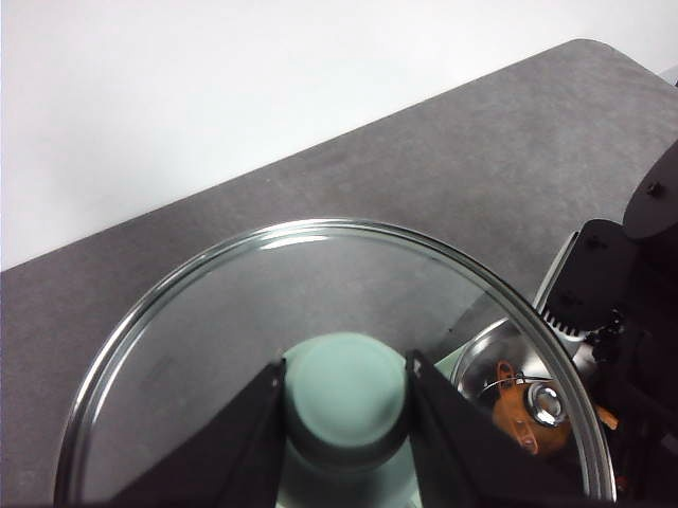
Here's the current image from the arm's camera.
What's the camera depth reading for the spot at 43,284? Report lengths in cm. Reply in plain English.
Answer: It's roughly 46 cm from the lens.
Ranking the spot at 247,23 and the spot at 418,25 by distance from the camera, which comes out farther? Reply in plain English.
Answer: The spot at 418,25 is the more distant one.
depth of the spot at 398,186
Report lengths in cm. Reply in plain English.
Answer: The camera is 58 cm from the spot at 398,186.
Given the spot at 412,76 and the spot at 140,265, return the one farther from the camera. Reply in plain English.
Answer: The spot at 412,76 is deeper.
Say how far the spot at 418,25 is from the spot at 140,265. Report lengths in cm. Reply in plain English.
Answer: Roughly 42 cm in a straight line.
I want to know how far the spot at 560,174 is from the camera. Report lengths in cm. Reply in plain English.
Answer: It's 62 cm away.
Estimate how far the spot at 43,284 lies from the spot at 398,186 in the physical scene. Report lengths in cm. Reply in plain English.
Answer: Straight line: 39 cm.
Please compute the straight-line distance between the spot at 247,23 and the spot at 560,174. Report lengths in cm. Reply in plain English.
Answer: Best guess: 42 cm.
